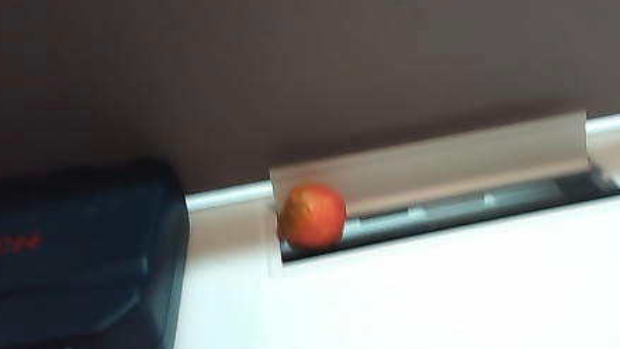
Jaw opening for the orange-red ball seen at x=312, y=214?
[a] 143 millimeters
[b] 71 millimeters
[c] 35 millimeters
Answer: b
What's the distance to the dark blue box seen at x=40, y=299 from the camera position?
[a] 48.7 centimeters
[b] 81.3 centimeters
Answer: a
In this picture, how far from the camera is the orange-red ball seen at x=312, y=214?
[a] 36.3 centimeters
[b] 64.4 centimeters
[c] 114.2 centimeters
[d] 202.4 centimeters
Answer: b
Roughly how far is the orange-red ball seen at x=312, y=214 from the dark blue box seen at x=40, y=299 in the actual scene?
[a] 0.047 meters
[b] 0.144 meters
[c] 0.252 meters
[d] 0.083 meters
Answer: c
